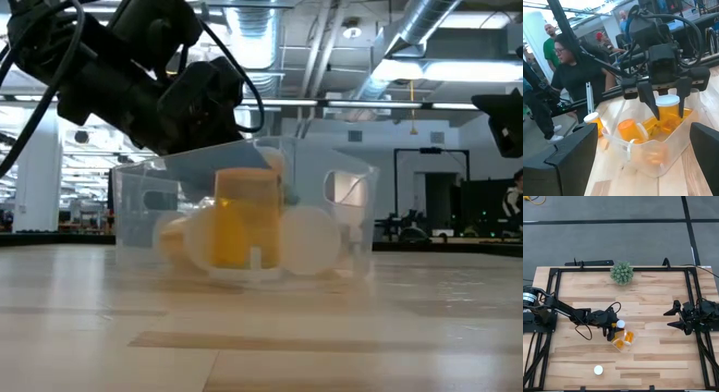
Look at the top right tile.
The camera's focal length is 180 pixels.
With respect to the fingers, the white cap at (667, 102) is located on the right.
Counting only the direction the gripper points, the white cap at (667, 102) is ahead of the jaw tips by 8.3 inches.
